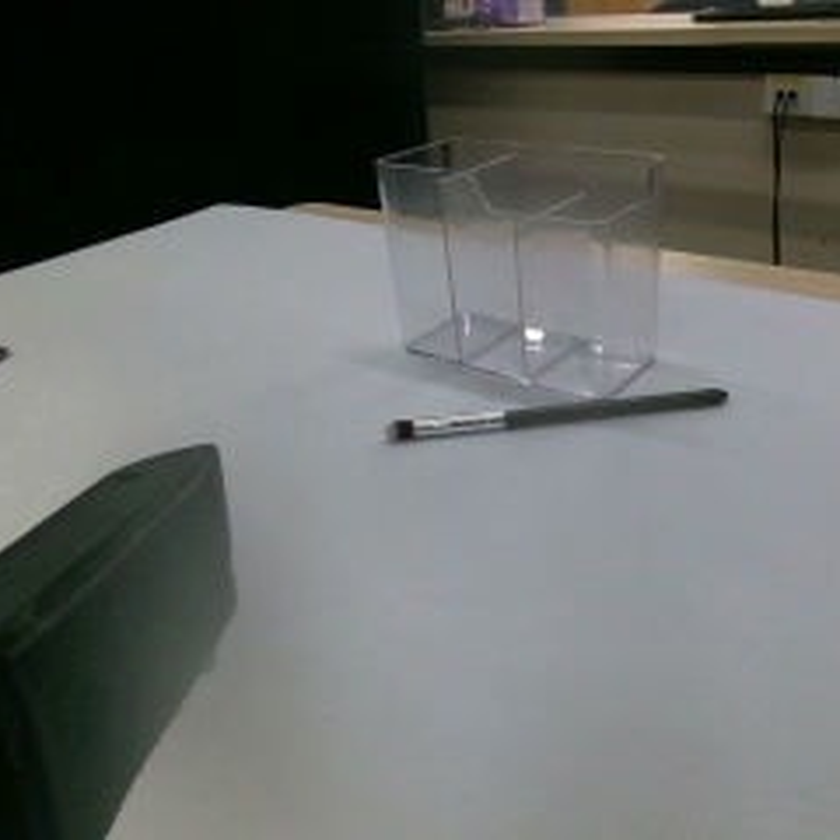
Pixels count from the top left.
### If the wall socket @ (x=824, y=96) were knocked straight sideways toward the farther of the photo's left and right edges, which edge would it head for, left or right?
left

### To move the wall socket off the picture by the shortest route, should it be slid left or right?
right

